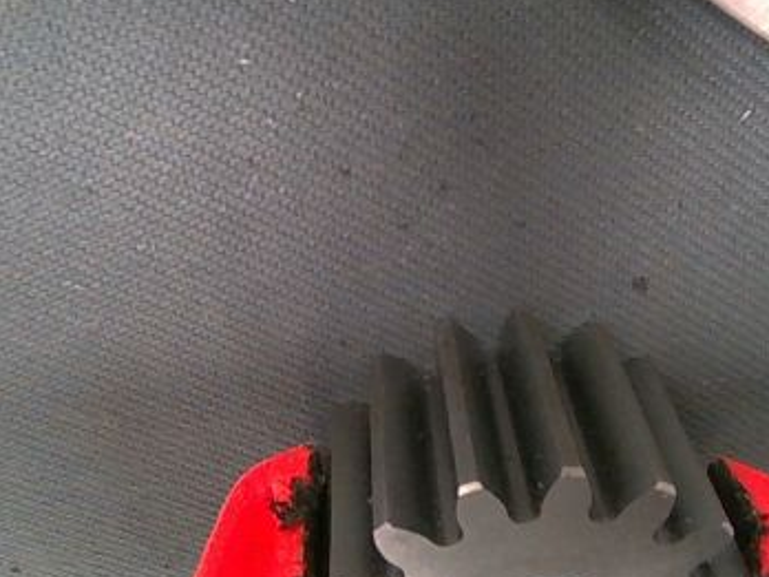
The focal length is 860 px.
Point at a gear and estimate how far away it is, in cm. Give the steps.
Pixel: (535, 551)
Edge pixels: (330, 532), (730, 532)
Apparent span = 730 - 330 = 400 px
True span ~ 3.6 cm
Depth = focal length * true span / apparent span = 860 * 3.6 / 400 = 7.7 cm
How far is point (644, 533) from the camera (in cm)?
7.6
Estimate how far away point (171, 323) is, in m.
0.090
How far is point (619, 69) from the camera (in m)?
0.081
